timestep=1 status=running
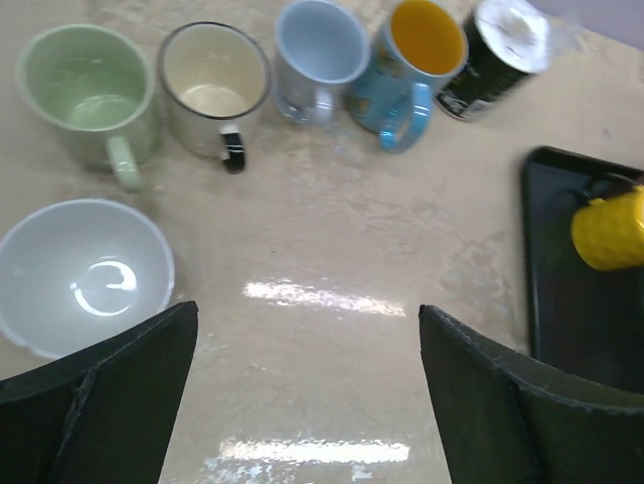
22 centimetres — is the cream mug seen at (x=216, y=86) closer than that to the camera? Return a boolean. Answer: False
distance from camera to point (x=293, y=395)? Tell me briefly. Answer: It's about 36.7 centimetres away.
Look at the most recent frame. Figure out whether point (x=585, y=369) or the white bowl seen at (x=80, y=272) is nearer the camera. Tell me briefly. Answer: The white bowl seen at (x=80, y=272) is nearer the lens.
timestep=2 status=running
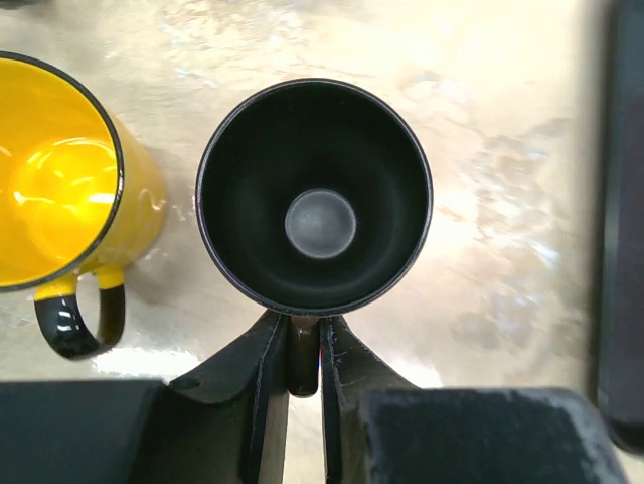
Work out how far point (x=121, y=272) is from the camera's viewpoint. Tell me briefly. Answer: Maybe 21.2 centimetres.
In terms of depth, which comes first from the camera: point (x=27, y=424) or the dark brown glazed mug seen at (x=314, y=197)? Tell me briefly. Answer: Point (x=27, y=424) is nearer the lens.
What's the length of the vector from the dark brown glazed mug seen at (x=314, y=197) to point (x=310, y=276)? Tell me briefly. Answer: It comes to 3.5 centimetres.
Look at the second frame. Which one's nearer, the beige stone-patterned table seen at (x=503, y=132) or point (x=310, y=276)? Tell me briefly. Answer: Point (x=310, y=276), it seems.
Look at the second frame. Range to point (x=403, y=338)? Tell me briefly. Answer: Roughly 25.1 centimetres.
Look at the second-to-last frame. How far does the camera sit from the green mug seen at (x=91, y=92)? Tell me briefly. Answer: About 34.2 centimetres.
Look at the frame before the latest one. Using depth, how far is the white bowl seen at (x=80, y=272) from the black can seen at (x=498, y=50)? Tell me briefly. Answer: Estimated: 44.1 centimetres.
